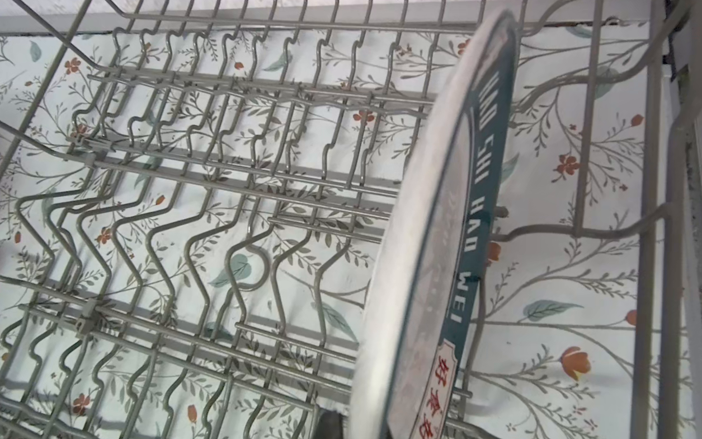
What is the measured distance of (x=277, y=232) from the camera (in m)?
0.265

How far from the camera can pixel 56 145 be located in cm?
33.7

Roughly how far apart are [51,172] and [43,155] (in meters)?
0.021

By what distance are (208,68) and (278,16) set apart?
0.073 metres

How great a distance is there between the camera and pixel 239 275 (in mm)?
260

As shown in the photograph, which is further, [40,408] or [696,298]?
[40,408]

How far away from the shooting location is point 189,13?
13.78 inches

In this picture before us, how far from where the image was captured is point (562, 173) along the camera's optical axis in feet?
0.786

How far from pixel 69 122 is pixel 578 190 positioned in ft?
1.371

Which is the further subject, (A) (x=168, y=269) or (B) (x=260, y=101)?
(B) (x=260, y=101)

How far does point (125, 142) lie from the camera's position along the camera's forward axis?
0.319m

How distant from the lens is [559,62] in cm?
26.0

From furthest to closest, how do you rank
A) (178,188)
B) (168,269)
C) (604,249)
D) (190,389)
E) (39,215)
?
(39,215), (178,188), (168,269), (190,389), (604,249)

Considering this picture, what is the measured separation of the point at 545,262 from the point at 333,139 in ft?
0.527

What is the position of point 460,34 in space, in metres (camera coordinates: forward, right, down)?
(0.282, 0.082, -0.130)

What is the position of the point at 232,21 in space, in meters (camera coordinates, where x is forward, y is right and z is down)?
(0.329, -0.103, -0.161)

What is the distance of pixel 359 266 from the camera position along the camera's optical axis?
24.6cm

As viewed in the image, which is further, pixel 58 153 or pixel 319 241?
pixel 58 153

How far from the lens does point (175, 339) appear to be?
0.257 meters

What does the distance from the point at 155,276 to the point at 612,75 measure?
344 mm

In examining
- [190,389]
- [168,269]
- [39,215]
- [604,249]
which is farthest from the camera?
[39,215]

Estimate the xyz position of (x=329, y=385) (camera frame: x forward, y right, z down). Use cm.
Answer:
(20.0, -1.2, 8.3)

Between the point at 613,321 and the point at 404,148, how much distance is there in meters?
0.158
